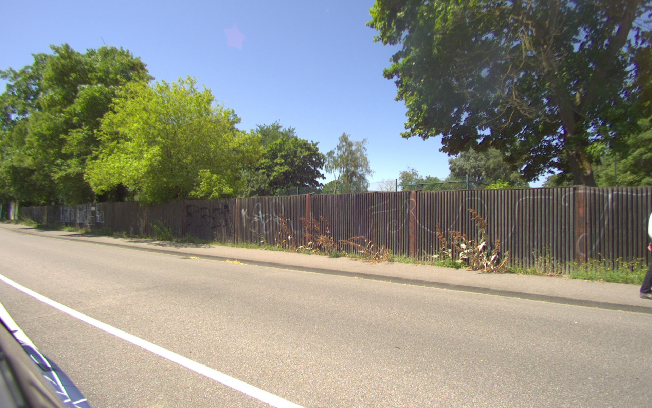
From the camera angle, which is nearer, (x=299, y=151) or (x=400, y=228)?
(x=400, y=228)

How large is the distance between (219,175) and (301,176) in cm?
4586

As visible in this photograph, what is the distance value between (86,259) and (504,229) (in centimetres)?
1286

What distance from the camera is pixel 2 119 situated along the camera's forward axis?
2864 cm

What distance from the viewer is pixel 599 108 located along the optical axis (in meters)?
13.6

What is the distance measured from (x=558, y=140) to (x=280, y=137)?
57722mm

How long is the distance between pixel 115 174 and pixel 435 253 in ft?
49.9

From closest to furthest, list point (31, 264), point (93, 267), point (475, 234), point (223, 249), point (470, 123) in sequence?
point (475, 234), point (93, 267), point (31, 264), point (223, 249), point (470, 123)

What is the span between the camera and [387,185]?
51.6ft

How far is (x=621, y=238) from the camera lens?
7370mm

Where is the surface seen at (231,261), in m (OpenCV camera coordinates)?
(-2.92, 1.88, 11.06)

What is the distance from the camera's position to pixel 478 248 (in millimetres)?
8945

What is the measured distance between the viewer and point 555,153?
62.0ft

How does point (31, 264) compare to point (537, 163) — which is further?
point (537, 163)

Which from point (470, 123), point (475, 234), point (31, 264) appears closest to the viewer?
point (475, 234)

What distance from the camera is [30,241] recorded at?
19.4 metres

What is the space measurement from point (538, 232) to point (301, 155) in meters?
57.1

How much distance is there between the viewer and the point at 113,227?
21633 mm

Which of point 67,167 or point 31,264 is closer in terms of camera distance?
point 31,264

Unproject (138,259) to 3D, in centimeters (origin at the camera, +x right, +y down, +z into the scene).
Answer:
(-629, 191, 1166)

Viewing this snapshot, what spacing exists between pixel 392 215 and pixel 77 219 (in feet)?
84.4

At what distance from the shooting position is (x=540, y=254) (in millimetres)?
8147

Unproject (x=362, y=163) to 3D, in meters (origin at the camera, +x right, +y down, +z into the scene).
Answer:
(9.54, -8.79, 78.21)
